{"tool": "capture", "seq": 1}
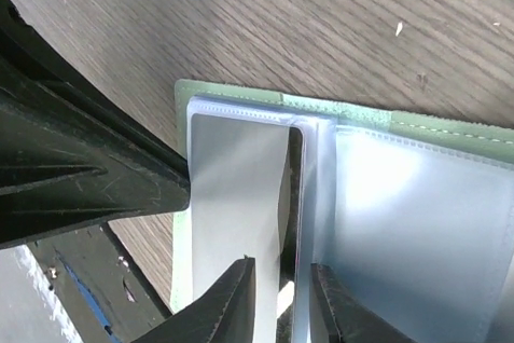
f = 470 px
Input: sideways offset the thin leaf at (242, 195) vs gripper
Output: left by 0.5in
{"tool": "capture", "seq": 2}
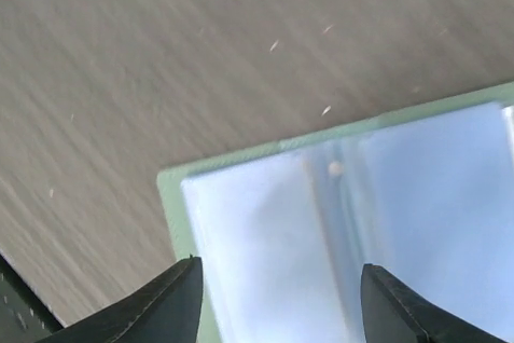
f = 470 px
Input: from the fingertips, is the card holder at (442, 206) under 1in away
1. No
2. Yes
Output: 1. No
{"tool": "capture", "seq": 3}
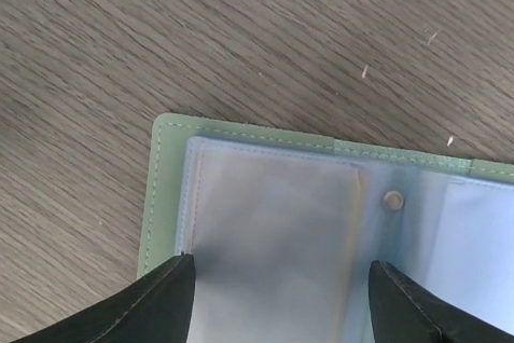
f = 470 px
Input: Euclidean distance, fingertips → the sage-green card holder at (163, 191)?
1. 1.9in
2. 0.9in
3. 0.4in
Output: 1. 1.9in
